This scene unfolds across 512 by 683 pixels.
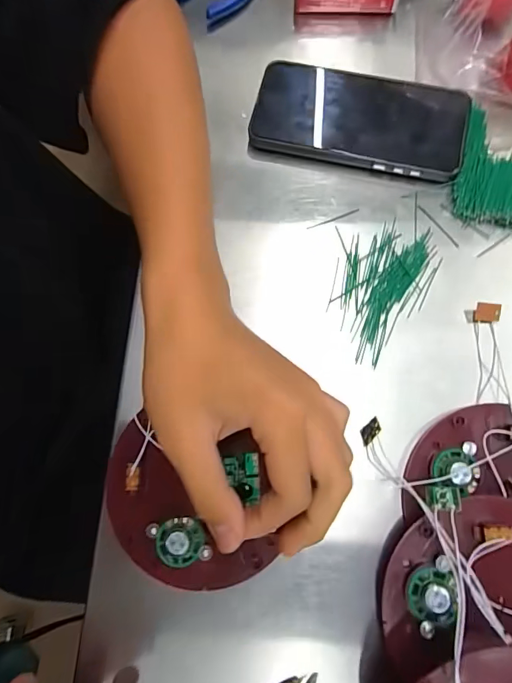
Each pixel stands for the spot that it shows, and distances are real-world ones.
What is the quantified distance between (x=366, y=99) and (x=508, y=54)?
4.35 inches

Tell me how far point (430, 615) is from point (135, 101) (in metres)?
0.380

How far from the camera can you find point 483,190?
0.297 m

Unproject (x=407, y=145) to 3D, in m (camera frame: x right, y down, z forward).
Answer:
(0.115, -0.148, 0.307)

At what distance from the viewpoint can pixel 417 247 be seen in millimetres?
298

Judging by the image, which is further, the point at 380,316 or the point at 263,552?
the point at 380,316

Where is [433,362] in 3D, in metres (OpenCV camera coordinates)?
(0.123, 0.015, 0.278)

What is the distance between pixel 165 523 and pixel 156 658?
36.2 cm

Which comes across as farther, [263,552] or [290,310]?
[290,310]

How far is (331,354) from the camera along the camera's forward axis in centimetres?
28.6

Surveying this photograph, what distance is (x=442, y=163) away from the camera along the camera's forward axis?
301mm

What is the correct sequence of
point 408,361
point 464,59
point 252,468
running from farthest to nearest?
point 464,59 → point 408,361 → point 252,468

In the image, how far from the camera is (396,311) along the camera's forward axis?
0.290 meters

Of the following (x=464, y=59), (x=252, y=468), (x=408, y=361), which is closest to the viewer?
(x=252, y=468)

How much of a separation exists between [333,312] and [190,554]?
181mm

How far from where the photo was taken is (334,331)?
291mm

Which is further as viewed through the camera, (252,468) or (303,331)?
(303,331)

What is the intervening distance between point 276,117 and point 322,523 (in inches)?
11.37

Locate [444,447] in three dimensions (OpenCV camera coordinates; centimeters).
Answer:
(12.0, 6.7, 25.6)

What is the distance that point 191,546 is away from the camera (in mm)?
249

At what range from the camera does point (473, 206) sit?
0.298 m

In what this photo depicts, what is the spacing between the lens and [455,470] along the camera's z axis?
0.241 meters

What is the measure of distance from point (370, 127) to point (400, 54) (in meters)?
0.131
